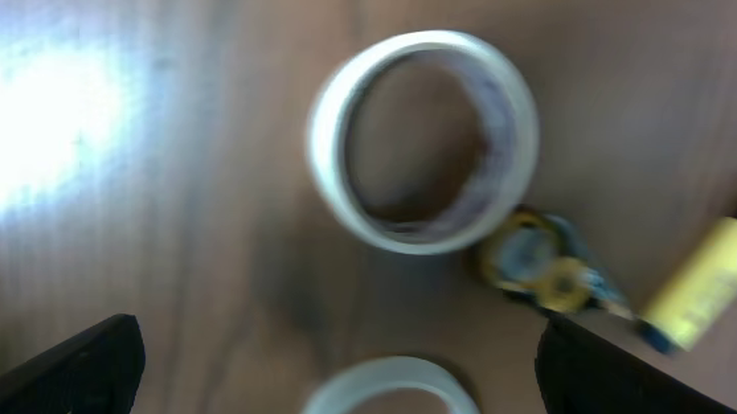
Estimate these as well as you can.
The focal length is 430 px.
### To put the white tape roll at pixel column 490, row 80 at the image centre by sliding the object itself, should it move right or left?
Left

### To spot the white tape roll near the beginning of an edge-to-edge sweep of the photo, should the sweep begin at the left or right edge?
Right

